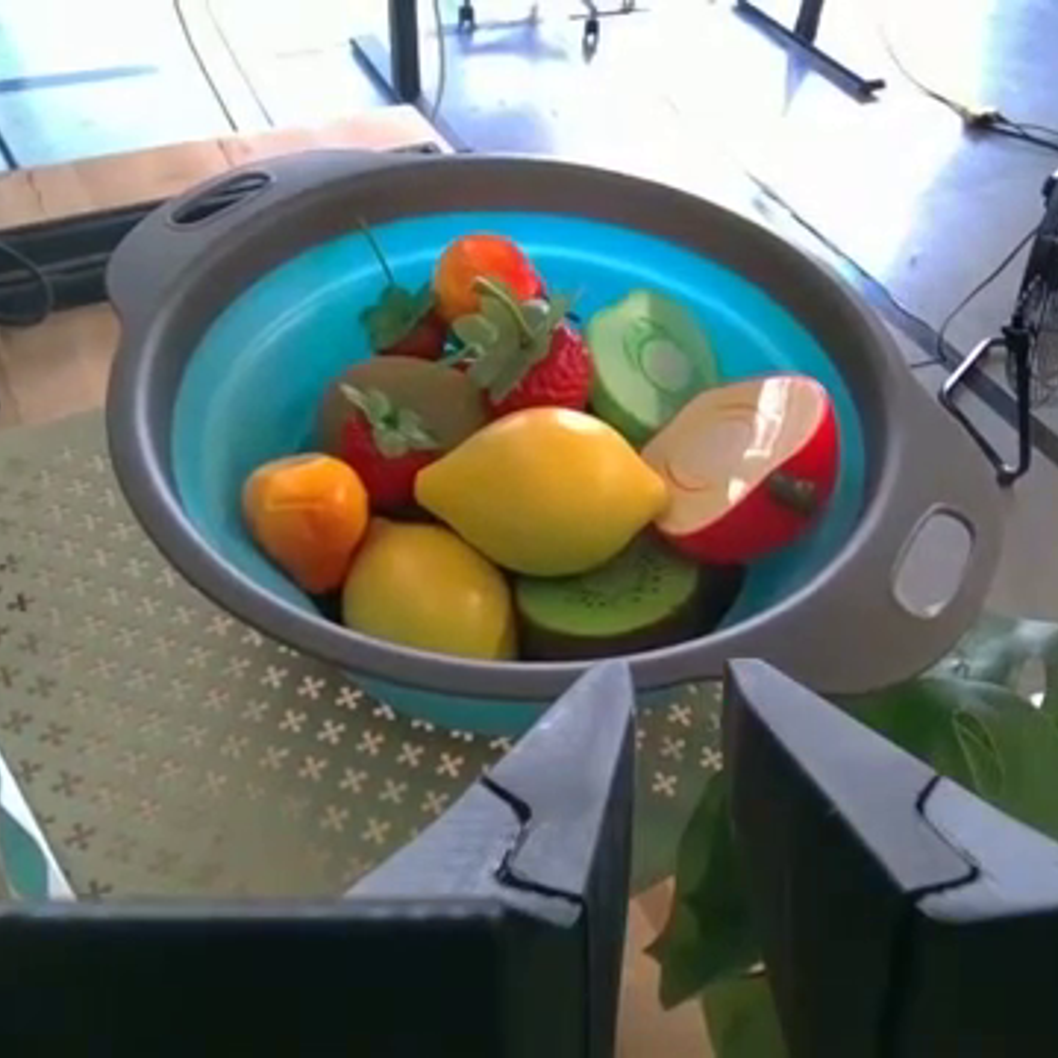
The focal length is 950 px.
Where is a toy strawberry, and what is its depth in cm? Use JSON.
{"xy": [527, 351], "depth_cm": 25.1}
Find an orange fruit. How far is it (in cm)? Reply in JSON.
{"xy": [304, 495], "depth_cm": 23.0}
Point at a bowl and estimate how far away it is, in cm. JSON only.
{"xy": [245, 277], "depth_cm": 26.5}
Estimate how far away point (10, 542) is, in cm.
28.3
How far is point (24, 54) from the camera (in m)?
2.60
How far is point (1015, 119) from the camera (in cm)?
291.6
